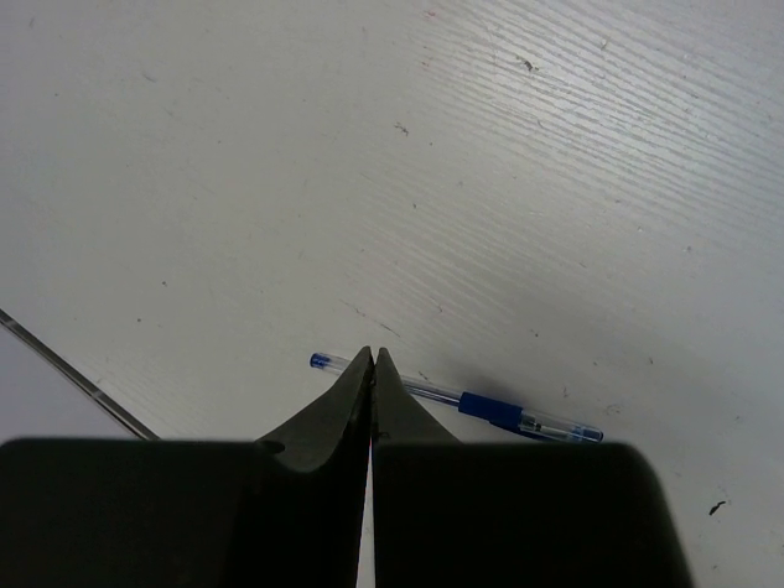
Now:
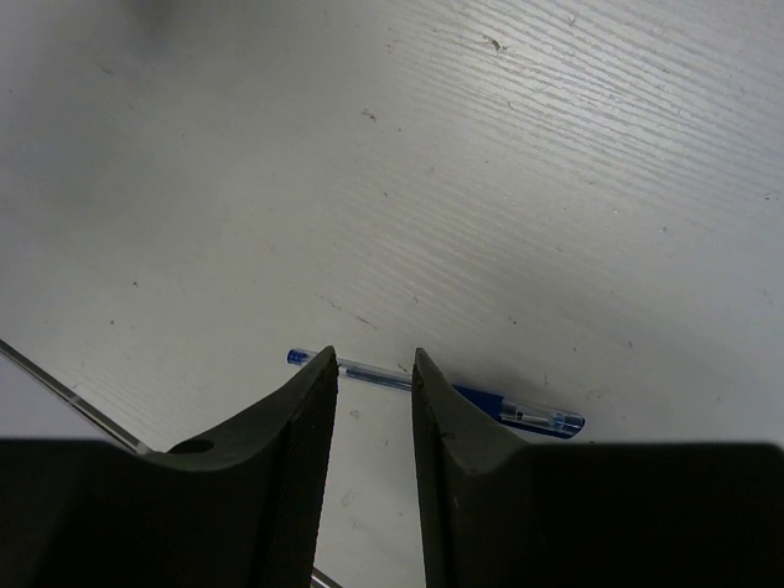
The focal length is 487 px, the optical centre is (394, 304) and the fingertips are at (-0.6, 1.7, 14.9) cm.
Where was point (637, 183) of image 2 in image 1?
[662, 203]
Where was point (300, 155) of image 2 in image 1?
[332, 164]
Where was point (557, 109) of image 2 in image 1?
[586, 129]
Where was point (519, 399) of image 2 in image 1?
[538, 410]
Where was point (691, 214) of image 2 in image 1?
[715, 235]
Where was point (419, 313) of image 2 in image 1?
[442, 322]
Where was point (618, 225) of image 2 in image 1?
[643, 244]
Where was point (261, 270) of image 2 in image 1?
[289, 275]
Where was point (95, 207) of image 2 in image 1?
[130, 208]
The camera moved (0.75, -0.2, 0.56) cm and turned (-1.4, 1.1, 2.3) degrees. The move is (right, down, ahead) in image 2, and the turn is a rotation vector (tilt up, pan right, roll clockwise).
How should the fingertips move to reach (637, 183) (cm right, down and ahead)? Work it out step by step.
Same point in image 1: (662, 203)
Lens distortion: small, but the parallax is too slight for a reliable depth
Depth by eye ≈ 19.4 cm
Right of the camera = (x - centre x) * depth / focal length = (637 - 394) * 19.4 / 487 = 9.7 cm
Down from the camera = (y - centre y) * depth / focal length = (183 - 304) * 19.4 / 487 = -4.8 cm
Offset = (right, down, depth) - fingertips = (9.7, -4.8, 19.4) - (-0.6, 1.7, 14.9) = (10.3, -6.5, 4.5) cm
Between the fingers? no
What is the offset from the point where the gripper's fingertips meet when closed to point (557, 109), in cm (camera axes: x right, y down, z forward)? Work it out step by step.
Same point in image 1: (586, 129)
Lens distortion: small
Without the rotation = (586, 129) rotated by (1.4, -1.1, -2.3) degrees = (570, 109)
Parallax in x = 570 - 557 = 13 px
Pixels from centre = 570 - 394 = 176 px
Depth = (focal length * move right - pixels from centre * move ahead) / parallax = (487 * 0.75 - 176 * 0.56) / 13 = (365.25 - 98.56) / 13 = 266.69 / 13 = 20.5 cm
Right of the camera ≈ 7.0 cm
Down from the camera ≈ -8.3 cm
Offset = (right, down, depth) - fingertips = (7.0, -8.3, 20.5) - (-0.6, 1.7, 14.9) = (7.6, -10.0, 5.6) cm
Between the fingers? no
